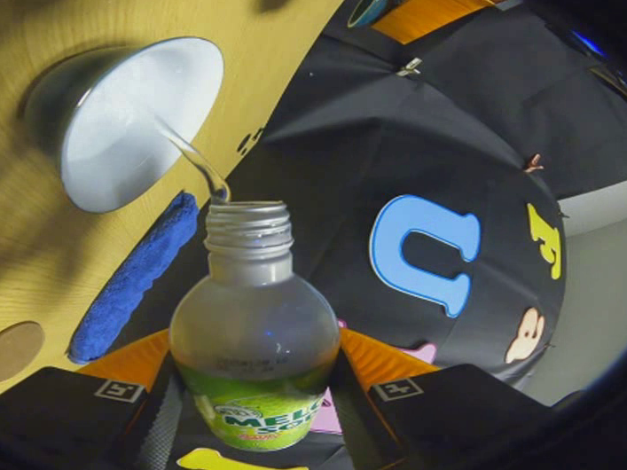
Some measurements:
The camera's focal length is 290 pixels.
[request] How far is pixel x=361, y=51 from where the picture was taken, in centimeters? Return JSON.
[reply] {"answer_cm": 55}
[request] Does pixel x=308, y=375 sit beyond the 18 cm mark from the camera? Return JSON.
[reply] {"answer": false}
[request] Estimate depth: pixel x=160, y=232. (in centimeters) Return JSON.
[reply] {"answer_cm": 31}
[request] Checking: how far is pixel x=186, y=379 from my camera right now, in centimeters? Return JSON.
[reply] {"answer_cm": 9}
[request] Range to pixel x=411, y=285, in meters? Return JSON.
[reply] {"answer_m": 0.58}
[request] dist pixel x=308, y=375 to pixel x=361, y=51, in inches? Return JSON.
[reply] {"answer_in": 29}
